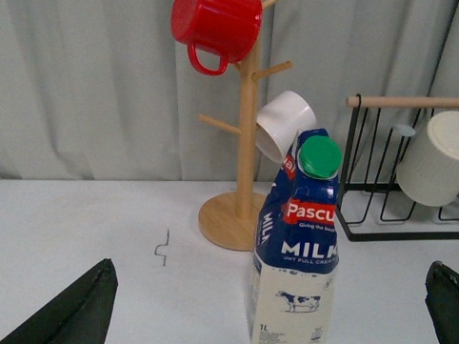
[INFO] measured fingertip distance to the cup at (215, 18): 0.305 m
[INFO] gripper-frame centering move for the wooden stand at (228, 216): left: 0.010 m, then down: 0.235 m
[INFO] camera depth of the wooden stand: 0.530 m
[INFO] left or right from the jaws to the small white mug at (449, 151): right
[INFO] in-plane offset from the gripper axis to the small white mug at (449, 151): right: 0.232 m, then down: 0.107 m
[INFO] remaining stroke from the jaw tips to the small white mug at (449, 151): 0.298 m
